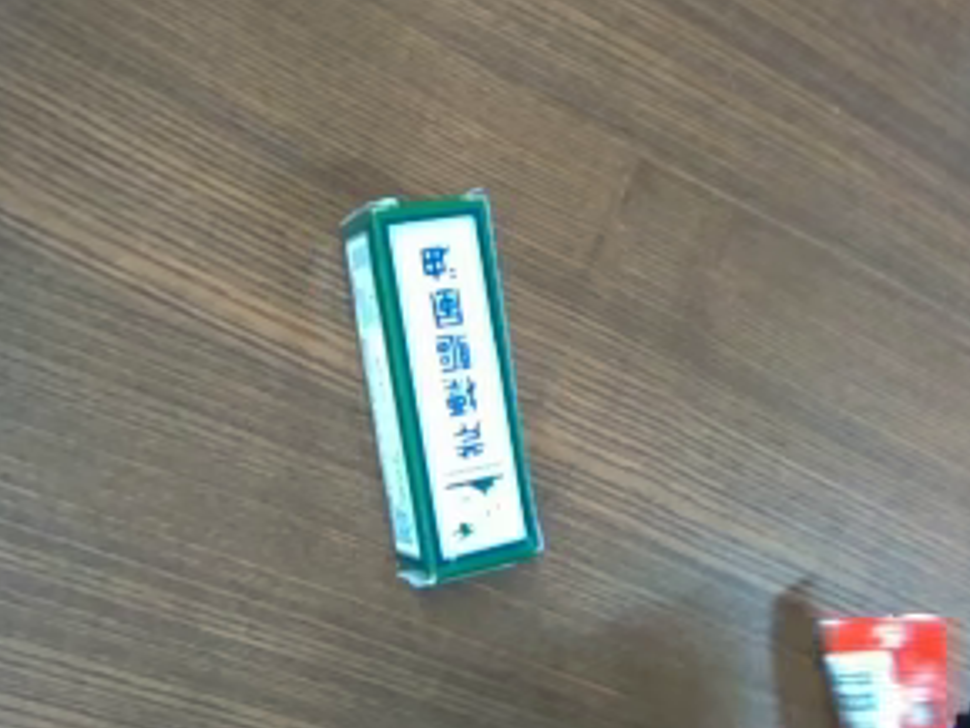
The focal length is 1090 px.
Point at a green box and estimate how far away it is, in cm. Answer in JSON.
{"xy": [421, 256], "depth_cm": 27.0}
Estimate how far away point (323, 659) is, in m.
0.287
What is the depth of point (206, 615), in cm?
27.7
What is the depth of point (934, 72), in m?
0.363
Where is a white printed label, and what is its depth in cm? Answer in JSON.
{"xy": [451, 333], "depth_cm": 27.2}
